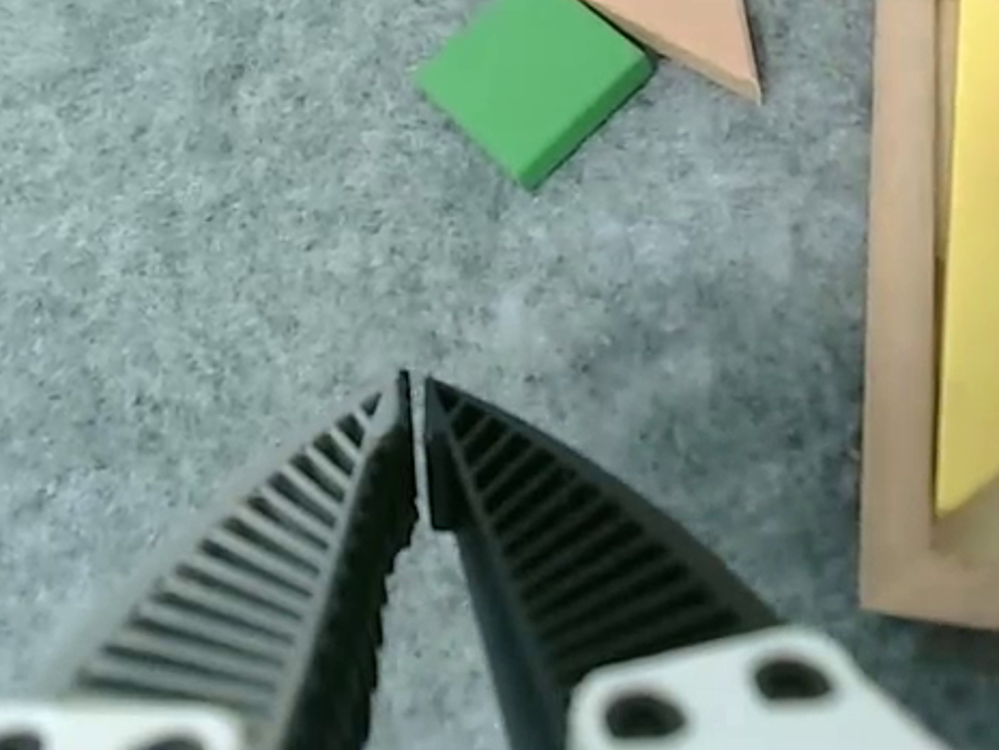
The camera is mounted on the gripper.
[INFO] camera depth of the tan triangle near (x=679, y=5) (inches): 7.5
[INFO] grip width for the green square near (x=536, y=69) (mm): 36
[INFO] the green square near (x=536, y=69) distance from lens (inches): 7.7
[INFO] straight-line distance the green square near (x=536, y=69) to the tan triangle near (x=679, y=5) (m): 0.031
